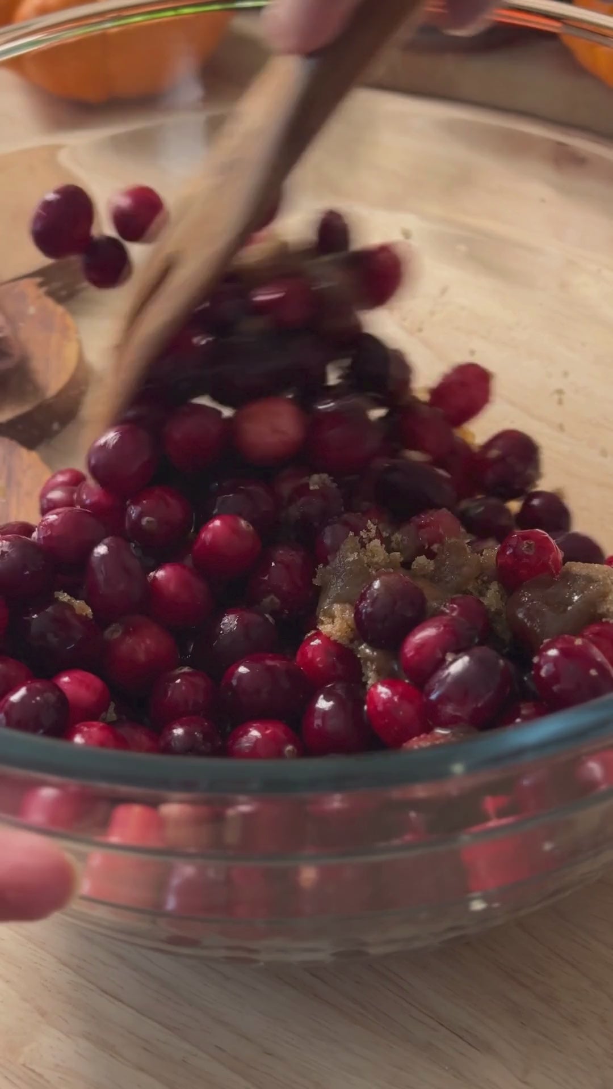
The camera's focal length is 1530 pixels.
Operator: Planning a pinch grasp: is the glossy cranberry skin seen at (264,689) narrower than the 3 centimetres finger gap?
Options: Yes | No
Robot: Yes
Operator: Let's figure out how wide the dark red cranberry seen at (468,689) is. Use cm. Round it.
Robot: 2 centimetres
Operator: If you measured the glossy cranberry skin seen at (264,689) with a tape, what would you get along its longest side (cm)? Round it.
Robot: 2 centimetres
